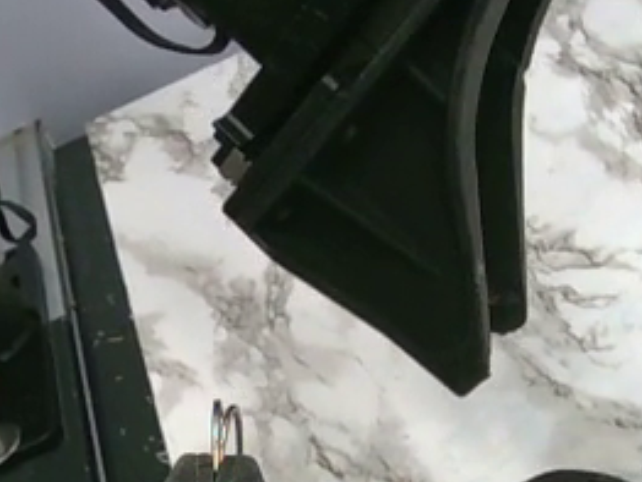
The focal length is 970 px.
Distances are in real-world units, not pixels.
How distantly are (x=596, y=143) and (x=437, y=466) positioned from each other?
0.745ft

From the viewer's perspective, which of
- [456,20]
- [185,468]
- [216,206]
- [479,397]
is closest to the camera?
[185,468]

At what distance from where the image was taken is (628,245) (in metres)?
0.468

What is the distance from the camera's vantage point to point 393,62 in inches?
9.39

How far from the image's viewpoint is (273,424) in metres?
0.444

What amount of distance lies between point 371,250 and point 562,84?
1.211ft

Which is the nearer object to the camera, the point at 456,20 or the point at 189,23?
the point at 456,20

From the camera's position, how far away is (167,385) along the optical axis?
48.9 centimetres

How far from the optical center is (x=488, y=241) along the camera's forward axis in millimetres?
309

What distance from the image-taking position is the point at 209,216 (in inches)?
23.78

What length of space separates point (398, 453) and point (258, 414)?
0.078 metres

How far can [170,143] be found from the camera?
697mm

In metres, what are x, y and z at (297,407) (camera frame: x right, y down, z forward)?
(-0.011, 0.079, 0.448)

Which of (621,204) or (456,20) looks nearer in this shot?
(456,20)

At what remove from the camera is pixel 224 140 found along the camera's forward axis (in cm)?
26.1

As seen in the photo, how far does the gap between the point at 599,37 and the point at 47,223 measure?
0.381 metres

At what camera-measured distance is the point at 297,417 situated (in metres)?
0.444

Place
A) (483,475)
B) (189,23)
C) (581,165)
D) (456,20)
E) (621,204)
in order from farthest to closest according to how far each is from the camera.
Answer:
(189,23) > (581,165) > (621,204) > (483,475) > (456,20)

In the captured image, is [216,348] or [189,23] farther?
[189,23]

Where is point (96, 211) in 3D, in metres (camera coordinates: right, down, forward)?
(-0.154, -0.020, 0.658)

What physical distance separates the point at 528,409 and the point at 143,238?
0.293 meters

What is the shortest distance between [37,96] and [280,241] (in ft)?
1.902

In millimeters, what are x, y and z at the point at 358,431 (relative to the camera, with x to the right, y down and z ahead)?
(17, 85, 425)
